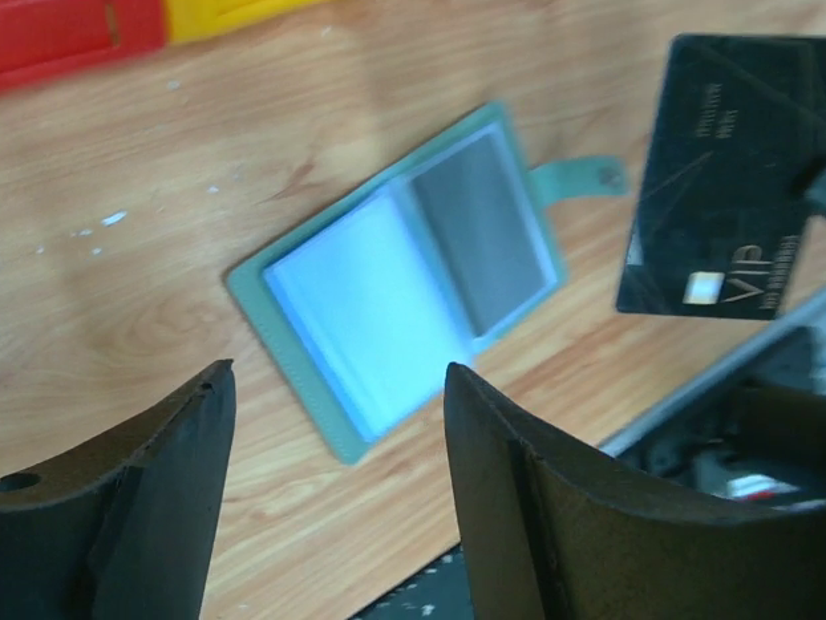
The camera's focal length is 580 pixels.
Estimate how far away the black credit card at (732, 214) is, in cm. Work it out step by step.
Physical size ≈ 8.3 cm
Edges: (710, 316), (771, 36)
Size in the image = √((771 − 710)² + (316 − 36)²) = 287 px
Depth = focal length × physical size / size in the image = 580 × 8.3 / 287 = 16.8 cm
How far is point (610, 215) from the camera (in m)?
0.326
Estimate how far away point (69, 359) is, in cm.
20.7
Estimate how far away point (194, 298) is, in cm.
22.5
